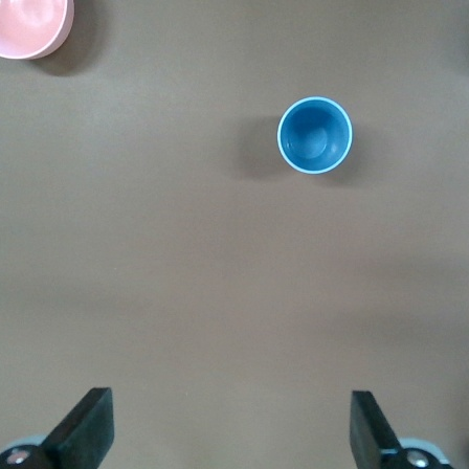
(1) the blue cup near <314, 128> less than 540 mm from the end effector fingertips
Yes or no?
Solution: yes
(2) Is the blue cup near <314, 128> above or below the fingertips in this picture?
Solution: above
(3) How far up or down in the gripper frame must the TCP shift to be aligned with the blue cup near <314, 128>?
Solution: up by 178 mm
